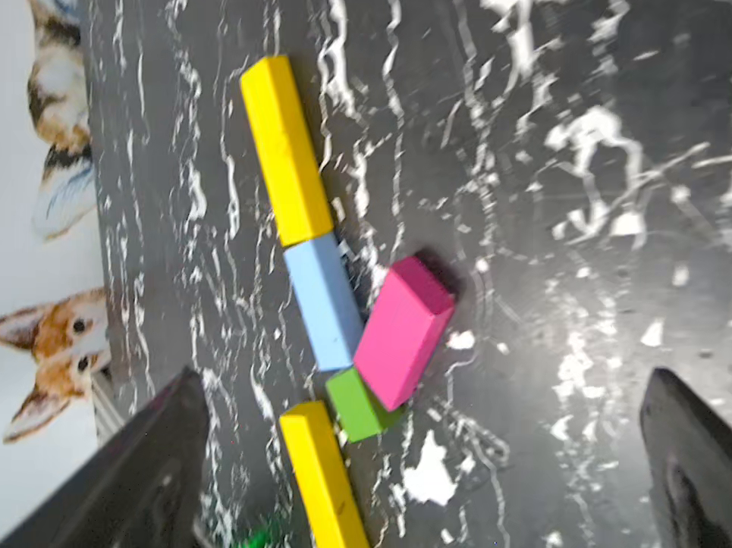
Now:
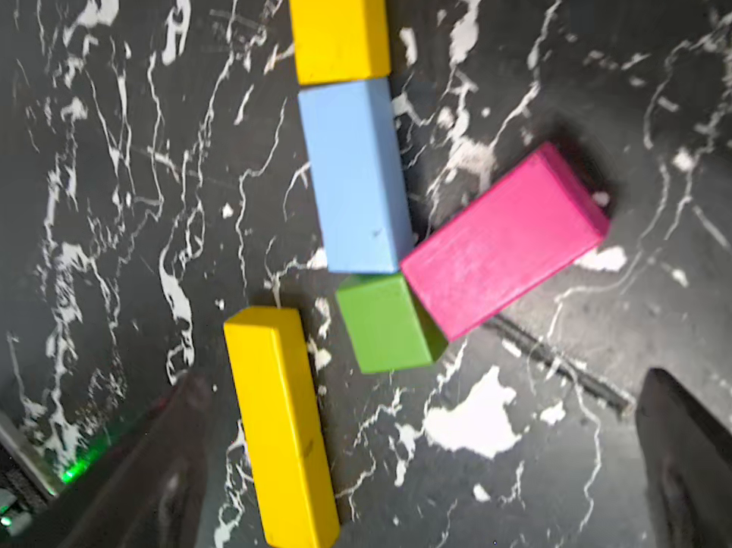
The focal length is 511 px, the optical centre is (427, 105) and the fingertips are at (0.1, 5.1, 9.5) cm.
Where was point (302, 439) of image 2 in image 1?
[334, 500]
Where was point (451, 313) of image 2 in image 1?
[383, 390]
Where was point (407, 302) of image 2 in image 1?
[360, 386]
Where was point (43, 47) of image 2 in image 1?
[176, 235]
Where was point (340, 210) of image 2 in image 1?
[316, 326]
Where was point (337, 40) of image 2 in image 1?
[294, 215]
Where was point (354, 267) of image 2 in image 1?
[331, 365]
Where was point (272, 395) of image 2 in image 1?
[310, 465]
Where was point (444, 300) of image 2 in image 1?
[375, 382]
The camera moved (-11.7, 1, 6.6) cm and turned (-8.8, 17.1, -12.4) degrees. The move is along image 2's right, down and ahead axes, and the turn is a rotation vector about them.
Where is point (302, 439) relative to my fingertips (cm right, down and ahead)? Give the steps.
Match in image 1: (334, 500)
Lens distortion: small
Corrected for the turn = (334, 500) rotated by (8.8, -17.1, 12.4) degrees = (101, 382)
Parallax in x = 101 − 302 = -201 px
Pixels from centre = 101 − 427 = -326 px
Depth = (focal length × move right − pixels from centre × move ahead) / parallax = (511 × (-11.7) − (-326) × 6.6) / (-201) = (-5978.7 − (-2151.6)) / (-201) = -3827.1 / (-201) = 19.0 cm
Right of the camera ≈ -4.7 cm
Down from the camera ≈ 11.6 cm
From the fingertips = (right, down, depth) − fingertips = (-4.7, 11.6, 19.0) − (0.1, 5.1, 9.5) = (-4.8, 6.5, 9.5) cm
Is that point where the fingertips would close? no
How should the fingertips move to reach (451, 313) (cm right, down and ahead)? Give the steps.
Match in image 1: (383, 390)
Lens distortion: small
Corrected for the turn = (383, 390) rotated by (8.8, -17.1, 12.4) degrees = (175, 282)
Parallax in x = 175 − 451 = -276 px
Pixels from centre = 175 − 427 = -252 px
Depth = (focal length × move right − pixels from centre × move ahead) / parallax = (511 × (-11.7) − (-252) × 6.6) / (-276) = (-5978.7 − (-1663.2)) / (-276) = -4315.5 / (-276) = 15.6 cm
Right of the camera ≈ 0.8 cm
Down from the camera ≈ 6.0 cm
From the fingertips = (right, down, depth) − fingertips = (0.8, 6.0, 15.6) − (0.1, 5.1, 9.5) = (0.7, 0.9, 6.1) cm
Is that point where the fingertips would close? no
